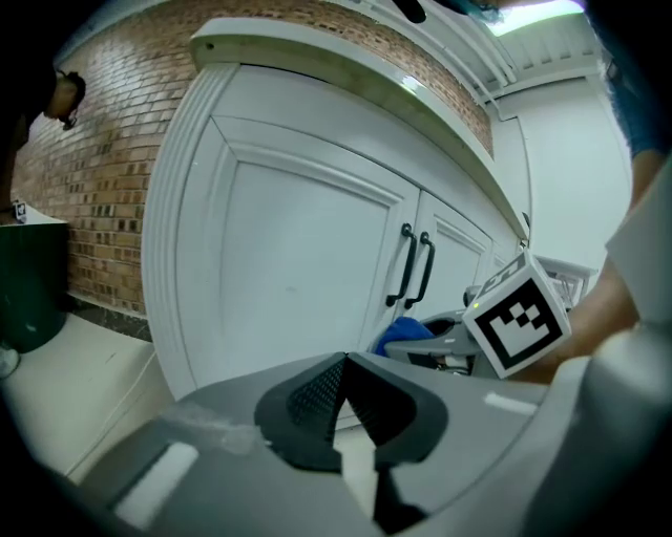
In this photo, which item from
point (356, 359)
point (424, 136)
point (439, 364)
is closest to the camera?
point (356, 359)

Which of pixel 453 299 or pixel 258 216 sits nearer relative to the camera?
pixel 258 216

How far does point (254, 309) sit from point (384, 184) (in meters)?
0.221

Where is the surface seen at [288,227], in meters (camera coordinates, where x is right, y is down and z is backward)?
(-0.055, -0.048, -0.160)

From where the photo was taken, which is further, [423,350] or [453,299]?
[453,299]

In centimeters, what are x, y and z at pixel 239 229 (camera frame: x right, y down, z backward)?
(-10.2, -4.4, -14.2)

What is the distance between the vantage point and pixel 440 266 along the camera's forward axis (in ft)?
0.839

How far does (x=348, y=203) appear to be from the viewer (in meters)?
0.178

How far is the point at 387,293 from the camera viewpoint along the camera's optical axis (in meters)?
0.222

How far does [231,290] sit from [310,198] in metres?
0.131

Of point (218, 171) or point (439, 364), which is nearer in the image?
point (218, 171)

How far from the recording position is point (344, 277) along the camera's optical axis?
0.644 ft

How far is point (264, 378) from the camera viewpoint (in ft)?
0.211

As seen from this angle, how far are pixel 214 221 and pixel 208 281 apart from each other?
62 mm

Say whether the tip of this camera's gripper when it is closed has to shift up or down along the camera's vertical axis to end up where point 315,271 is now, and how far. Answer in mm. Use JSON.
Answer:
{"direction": "up", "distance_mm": 55}

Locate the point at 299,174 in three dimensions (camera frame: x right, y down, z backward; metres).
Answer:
(-0.043, -0.104, -0.150)

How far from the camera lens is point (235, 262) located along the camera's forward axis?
0.147 meters

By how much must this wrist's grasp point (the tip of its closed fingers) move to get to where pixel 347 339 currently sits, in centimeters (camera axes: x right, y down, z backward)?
(0.2, 4.2, -10.6)

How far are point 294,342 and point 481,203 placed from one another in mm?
460

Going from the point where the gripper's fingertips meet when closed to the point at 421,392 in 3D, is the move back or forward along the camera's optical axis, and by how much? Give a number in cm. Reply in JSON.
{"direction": "back", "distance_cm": 5.7}

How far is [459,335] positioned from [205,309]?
272 millimetres

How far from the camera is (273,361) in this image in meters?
0.184

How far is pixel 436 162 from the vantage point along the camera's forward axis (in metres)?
0.206

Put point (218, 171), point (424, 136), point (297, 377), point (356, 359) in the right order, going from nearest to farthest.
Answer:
point (297, 377) → point (356, 359) → point (218, 171) → point (424, 136)

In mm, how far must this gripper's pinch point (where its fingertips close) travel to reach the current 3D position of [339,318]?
96

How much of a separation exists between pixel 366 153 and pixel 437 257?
198mm

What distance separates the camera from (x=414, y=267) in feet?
0.746
